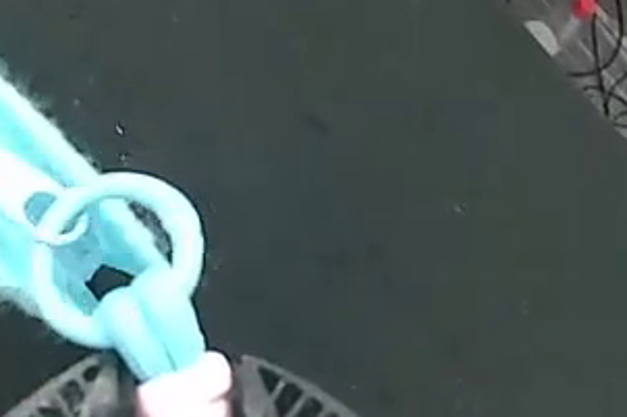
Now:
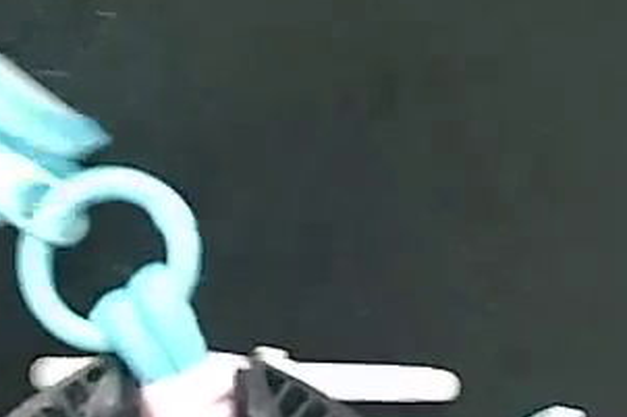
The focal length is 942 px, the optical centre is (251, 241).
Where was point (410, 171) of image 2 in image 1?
[394, 324]
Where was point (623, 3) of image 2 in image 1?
[594, 188]
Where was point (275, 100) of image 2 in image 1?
[275, 246]
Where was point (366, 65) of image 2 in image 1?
[361, 222]
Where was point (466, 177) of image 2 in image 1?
[444, 334]
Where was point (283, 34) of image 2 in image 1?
[288, 186]
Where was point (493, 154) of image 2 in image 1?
[470, 315]
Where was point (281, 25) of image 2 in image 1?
[287, 178]
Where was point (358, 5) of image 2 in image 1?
[357, 166]
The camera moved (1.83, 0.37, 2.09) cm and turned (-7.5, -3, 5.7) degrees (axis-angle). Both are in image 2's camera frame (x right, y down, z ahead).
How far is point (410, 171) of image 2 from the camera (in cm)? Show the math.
In image 1: (394, 324)
Lens distortion: small
With the camera's turn undone = (394, 324) rotated by (7.5, 3, -5.7) degrees = (446, 184)
Shift in x = 446 - 410 = 36 px
Pixels from centre = 446 - 251 = 195 px
Depth = (focal length * move right - pixels from centre * move ahead) / shift = (942 * 1.83 - 195 * 2.09) / 36 = (1723.86 - 407.55) / 36 = 1316.31 / 36 = 36.6 cm
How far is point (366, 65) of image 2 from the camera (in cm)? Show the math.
In image 1: (361, 222)
Lens distortion: small
With the camera's turn undone = (361, 222) rotated by (7.5, 3, -5.7) degrees = (404, 84)
Shift in x = 404 - 366 = 38 px
Pixels from centre = 404 - 251 = 153 px
Depth = (focal length * move right - pixels from centre * move ahead) / shift = (942 * 1.83 - 153 * 2.09) / 38 = (1723.86 - 319.77) / 38 = 1404.09 / 38 = 36.9 cm
